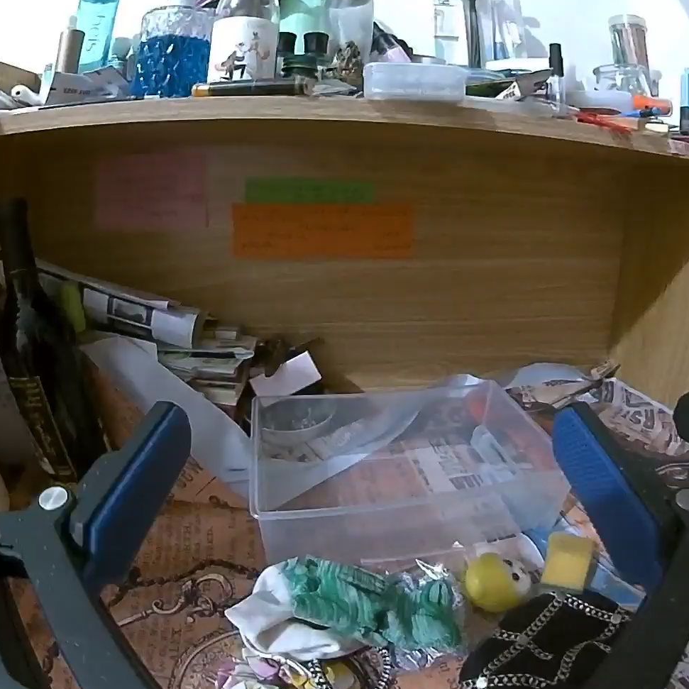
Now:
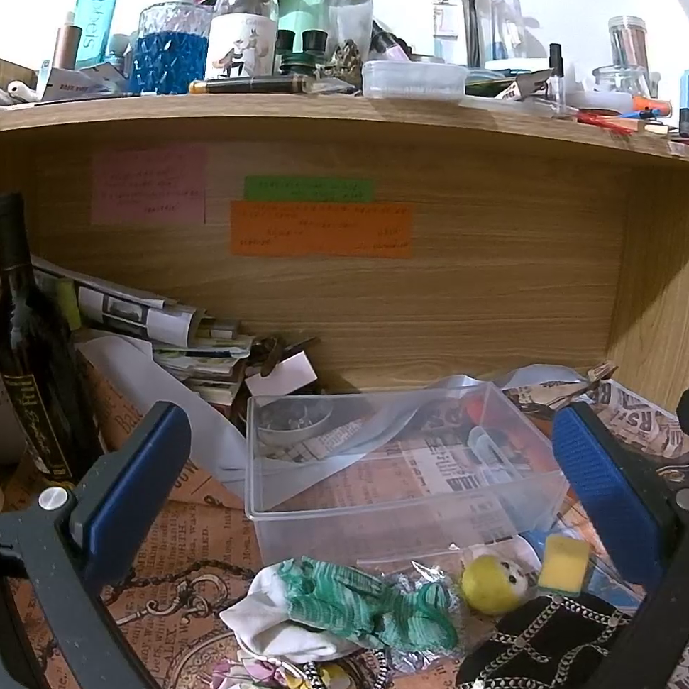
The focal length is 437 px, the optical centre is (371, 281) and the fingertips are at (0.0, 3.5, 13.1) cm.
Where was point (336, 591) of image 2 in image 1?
[339, 589]
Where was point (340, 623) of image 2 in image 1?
[344, 621]
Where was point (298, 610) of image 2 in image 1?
[302, 608]
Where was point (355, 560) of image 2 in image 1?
[358, 558]
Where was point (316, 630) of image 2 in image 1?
[321, 627]
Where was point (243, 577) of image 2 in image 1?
[248, 576]
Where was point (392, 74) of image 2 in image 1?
[393, 76]
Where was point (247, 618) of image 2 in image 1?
[252, 616]
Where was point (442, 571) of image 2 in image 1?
[445, 569]
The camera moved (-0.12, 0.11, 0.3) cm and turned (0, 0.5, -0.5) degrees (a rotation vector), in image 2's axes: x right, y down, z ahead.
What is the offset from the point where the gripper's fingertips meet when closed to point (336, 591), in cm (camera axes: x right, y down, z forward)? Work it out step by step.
Same point in image 1: (339, 589)
Lens distortion: too large to triangulate
Depth by eye ≈ 20.1 cm
Right of the camera ≈ -2.0 cm
Down from the camera ≈ 17.5 cm
From the fingertips = (right, down, depth) − fingertips = (-2.0, 17.5, 20.1) − (0.0, 3.5, 13.1) = (-2.0, 14.0, 7.0) cm
Between the fingers? no
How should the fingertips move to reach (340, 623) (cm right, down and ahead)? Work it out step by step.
Same point in image 1: (344, 621)
Lens distortion: too large to triangulate
Depth by eye ≈ 18.0 cm
Right of the camera ≈ -1.7 cm
Down from the camera ≈ 18.3 cm
From the fingertips = (right, down, depth) − fingertips = (-1.7, 18.3, 18.0) − (0.0, 3.5, 13.1) = (-1.7, 14.8, 4.9) cm
Between the fingers? no
